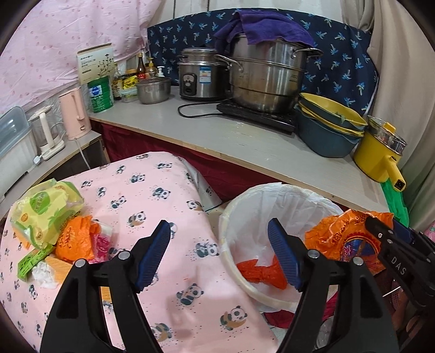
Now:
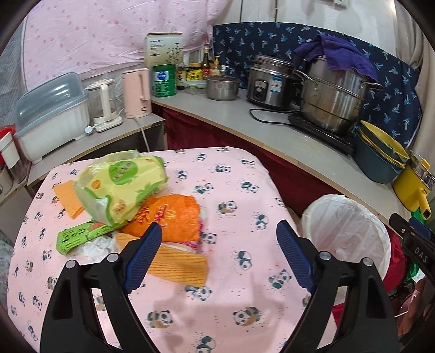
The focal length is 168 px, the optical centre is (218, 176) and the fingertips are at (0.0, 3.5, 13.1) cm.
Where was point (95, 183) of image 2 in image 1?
[24, 216]
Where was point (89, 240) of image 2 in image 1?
[34, 265]
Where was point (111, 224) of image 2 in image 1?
[41, 250]
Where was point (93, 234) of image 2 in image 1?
[35, 260]
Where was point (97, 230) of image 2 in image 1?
[36, 256]
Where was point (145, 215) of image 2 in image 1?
[61, 238]
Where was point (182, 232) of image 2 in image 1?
[79, 252]
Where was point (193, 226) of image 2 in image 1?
[87, 245]
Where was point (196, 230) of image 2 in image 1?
[90, 249]
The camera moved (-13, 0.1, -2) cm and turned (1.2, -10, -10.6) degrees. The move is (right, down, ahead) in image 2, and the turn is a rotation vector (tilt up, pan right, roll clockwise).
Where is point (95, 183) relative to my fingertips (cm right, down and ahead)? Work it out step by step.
In image 1: (24, 216)
Lens distortion: too large to triangulate
Estimated depth ~ 19.5 cm
Right of the camera ~ -17.8 cm
Down from the camera ~ 1.1 cm
Offset = (right, down, depth) - fingertips = (-17.8, 1.1, 19.5) - (0.0, 3.5, 13.1) = (-17.8, -2.4, 6.4) cm
Between the fingers? no
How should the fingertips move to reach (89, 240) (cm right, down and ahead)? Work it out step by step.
In image 1: (34, 265)
Lens distortion: too large to triangulate
Estimated depth ~ 19.7 cm
Right of the camera ~ -20.9 cm
Down from the camera ~ 10.4 cm
Offset = (right, down, depth) - fingertips = (-20.9, 10.4, 19.7) - (0.0, 3.5, 13.1) = (-20.9, 6.9, 6.6) cm
Between the fingers? no
